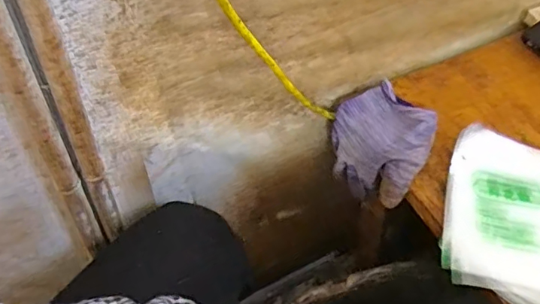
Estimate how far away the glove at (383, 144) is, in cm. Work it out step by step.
Endpoints: (410, 103), (353, 196)
Physical span ≈ 11.5 cm
Span in pixels = √((410 - 353)² + (196 - 103)²) = 109 px
Focal length ≈ 510 px
Depth = focal length × physical span / span in pixels = 510 × 11.5 / 109 = 53.8 cm
